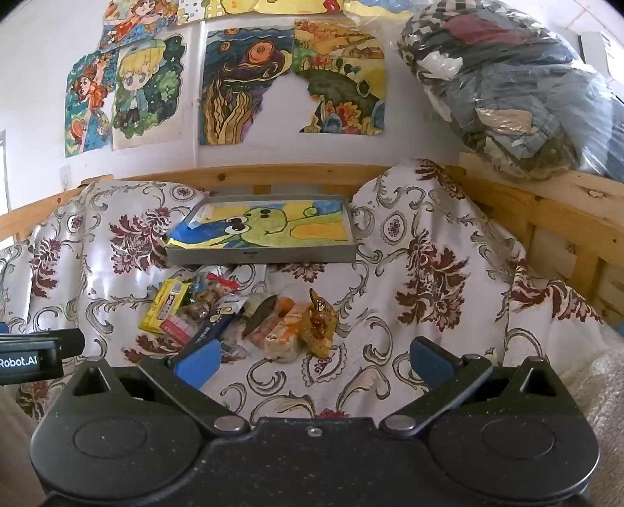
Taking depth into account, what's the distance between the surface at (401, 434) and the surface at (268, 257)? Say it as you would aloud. eighteen inches
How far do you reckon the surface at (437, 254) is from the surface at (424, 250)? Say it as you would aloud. one inch
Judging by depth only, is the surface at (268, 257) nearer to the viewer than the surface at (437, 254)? no
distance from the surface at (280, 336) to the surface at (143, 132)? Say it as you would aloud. thirty-one inches
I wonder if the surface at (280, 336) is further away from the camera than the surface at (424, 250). no
